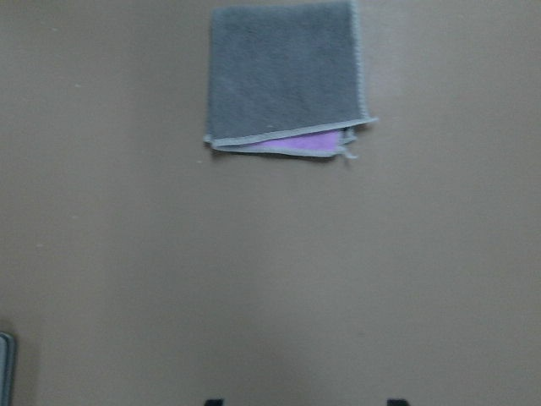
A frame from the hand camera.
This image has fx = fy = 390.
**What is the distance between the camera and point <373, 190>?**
About 32.4 centimetres from the camera.

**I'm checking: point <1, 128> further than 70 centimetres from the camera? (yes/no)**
No.

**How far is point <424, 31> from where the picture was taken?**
It's about 33.5 centimetres away.

